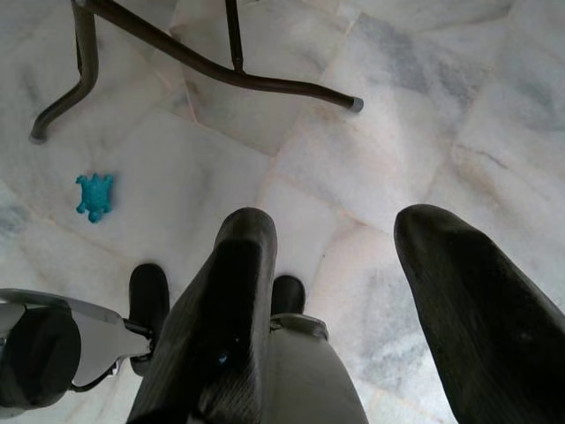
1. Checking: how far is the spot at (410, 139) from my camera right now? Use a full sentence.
The spot at (410, 139) is at a depth of 65.5 centimeters.
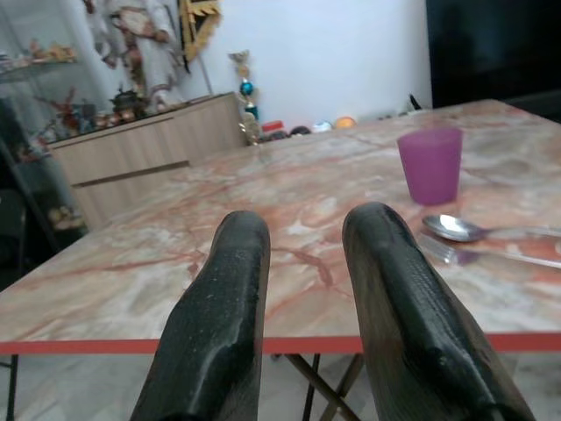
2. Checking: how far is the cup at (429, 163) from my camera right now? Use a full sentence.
The cup at (429, 163) is at a depth of 41.0 centimeters.
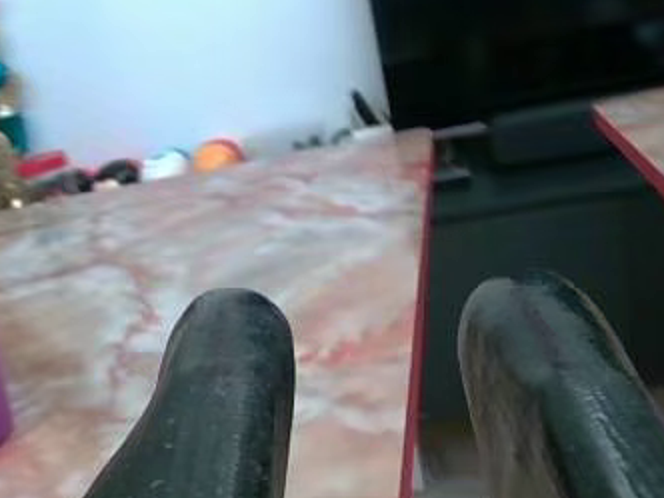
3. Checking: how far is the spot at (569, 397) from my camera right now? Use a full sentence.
The spot at (569, 397) is at a depth of 7.2 centimeters.
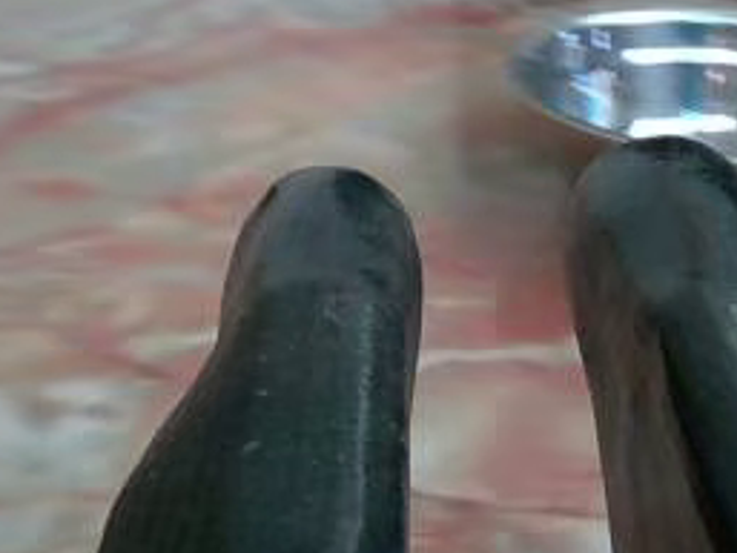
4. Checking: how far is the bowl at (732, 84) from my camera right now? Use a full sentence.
The bowl at (732, 84) is at a depth of 41.7 centimeters.
